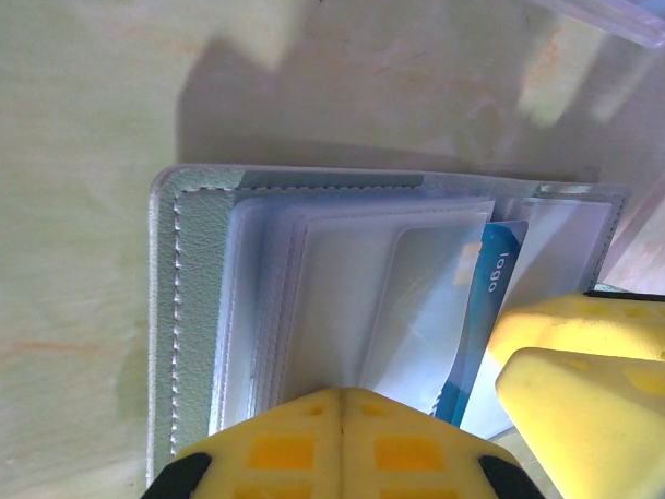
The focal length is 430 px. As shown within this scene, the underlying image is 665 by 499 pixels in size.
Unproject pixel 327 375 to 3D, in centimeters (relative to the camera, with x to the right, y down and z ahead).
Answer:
(-0.1, 2.6, 8.8)

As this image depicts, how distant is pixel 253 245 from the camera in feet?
0.228

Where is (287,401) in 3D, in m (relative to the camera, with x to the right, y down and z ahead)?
(-0.009, 0.030, 0.084)

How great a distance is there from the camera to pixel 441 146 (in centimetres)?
9.9

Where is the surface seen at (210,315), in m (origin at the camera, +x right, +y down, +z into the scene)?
(-0.020, 0.011, 0.072)

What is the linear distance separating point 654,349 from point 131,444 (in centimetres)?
13.3

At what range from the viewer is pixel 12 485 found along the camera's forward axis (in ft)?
0.241

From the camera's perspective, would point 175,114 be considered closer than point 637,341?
Yes

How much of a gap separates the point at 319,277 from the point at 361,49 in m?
0.043

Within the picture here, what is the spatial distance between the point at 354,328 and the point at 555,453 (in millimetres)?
56

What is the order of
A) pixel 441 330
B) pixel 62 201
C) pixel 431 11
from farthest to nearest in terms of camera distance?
pixel 441 330
pixel 431 11
pixel 62 201

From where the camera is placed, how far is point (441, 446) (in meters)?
0.067

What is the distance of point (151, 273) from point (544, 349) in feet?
0.296

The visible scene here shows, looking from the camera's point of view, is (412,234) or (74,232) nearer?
(74,232)

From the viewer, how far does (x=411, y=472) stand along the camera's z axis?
0.198 ft

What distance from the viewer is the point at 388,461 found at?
64 mm

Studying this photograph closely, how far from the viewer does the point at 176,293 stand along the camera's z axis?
0.224 ft

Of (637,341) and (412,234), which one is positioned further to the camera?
(637,341)

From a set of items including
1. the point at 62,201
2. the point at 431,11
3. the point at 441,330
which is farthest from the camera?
the point at 441,330

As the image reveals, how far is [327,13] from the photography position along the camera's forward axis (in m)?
0.072

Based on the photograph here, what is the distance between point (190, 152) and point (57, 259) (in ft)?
0.084

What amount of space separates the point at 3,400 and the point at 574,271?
16.1 cm

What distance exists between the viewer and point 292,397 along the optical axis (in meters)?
0.084
